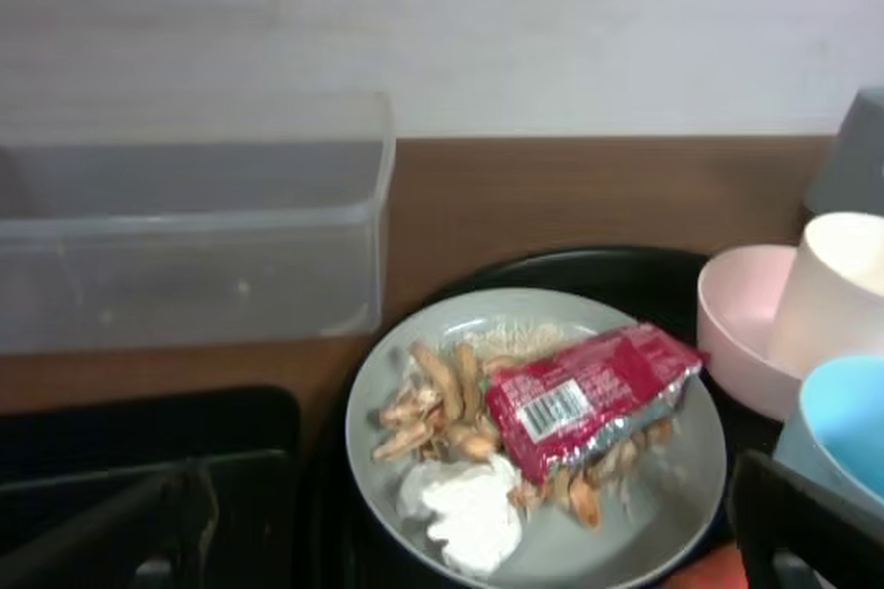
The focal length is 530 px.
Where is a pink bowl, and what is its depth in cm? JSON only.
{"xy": [742, 280], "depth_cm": 33.1}
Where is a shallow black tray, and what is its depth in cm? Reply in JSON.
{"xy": [640, 278], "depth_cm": 38.1}
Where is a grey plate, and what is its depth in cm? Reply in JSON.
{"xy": [567, 555], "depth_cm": 22.5}
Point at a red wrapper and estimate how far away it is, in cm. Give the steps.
Location: (570, 401)
Edge pixels: (574, 343), (620, 439)
Apparent size = √((620 − 574)² + (439 − 343)²) = 106 px
Actual size ≈ 5.1 cm
Distance from the camera = focal length × actual size / apparent size = 530 × 5.1 / 106 = 25.5 cm
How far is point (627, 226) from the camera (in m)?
0.453
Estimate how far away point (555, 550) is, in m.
0.227
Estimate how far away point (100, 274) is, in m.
0.281
